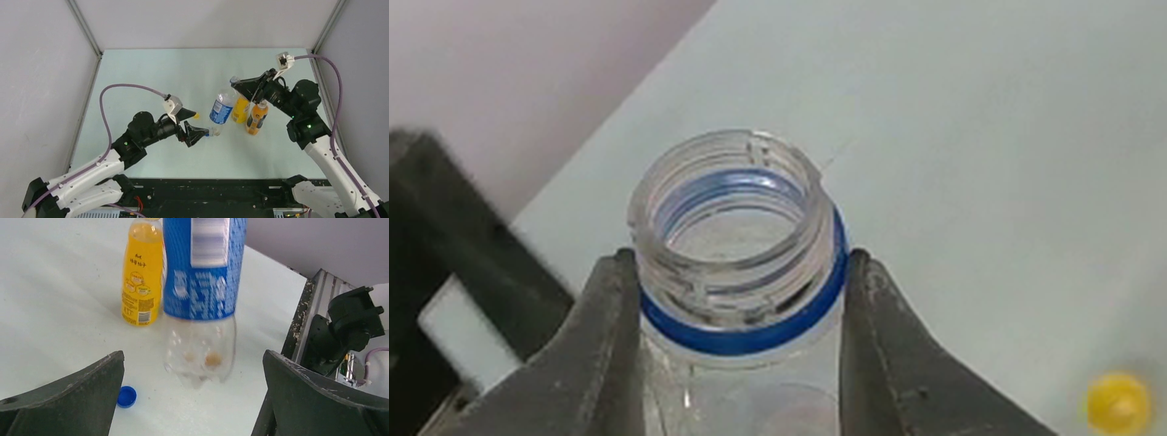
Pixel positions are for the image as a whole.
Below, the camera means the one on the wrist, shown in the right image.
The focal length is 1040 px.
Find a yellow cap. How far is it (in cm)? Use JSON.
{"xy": [1118, 405], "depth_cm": 47.3}
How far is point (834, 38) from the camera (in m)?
0.77
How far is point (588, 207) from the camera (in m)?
0.81
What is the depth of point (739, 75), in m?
0.80
